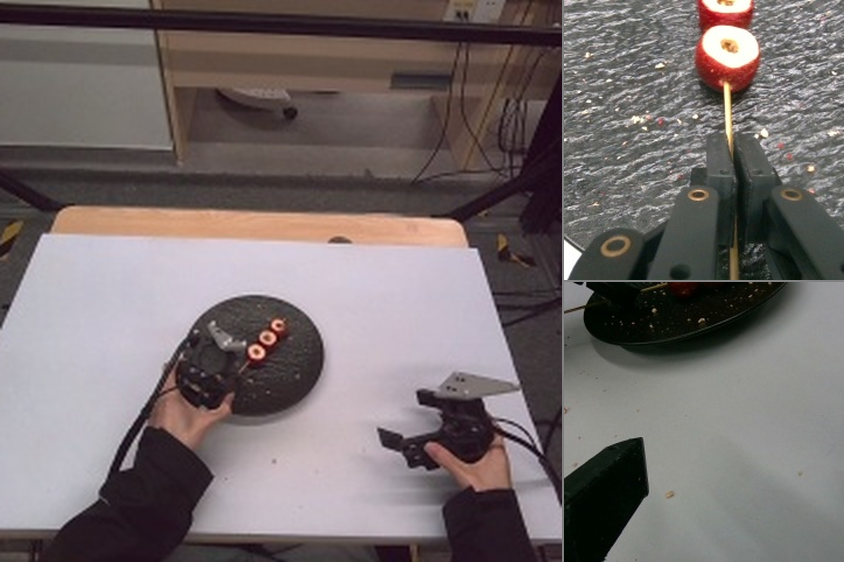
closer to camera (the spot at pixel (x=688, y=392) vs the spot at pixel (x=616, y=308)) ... The spot at pixel (x=688, y=392).
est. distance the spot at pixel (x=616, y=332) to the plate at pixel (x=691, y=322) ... 65 millimetres.
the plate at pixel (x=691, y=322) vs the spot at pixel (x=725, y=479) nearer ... The spot at pixel (x=725, y=479).
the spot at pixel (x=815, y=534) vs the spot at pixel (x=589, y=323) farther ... The spot at pixel (x=589, y=323).
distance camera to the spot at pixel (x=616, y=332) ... 224 millimetres.
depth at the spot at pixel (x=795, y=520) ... 109 millimetres.
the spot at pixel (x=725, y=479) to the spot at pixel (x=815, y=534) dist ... 50 millimetres.
